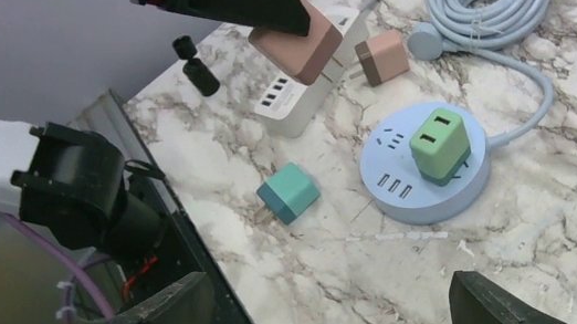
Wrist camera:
Operator: For a two-finger grasp, how wide is the teal plug at column 286, row 191 in inches?
Robot: 1.9 inches
Operator: The teal plug at column 286, row 191 — depth in inches?
Robot: 17.3 inches
